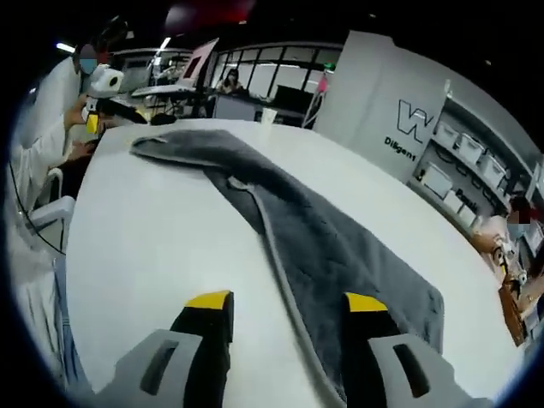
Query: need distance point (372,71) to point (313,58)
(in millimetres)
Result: I'd say 1762 millimetres.
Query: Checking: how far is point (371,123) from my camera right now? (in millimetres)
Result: About 2186 millimetres.
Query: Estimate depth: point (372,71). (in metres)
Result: Roughly 1.809 metres.
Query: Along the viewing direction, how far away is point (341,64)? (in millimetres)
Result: Maybe 2054 millimetres.
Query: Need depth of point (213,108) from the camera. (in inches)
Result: Close to 107.9 inches.
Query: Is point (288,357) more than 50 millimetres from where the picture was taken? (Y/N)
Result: Y
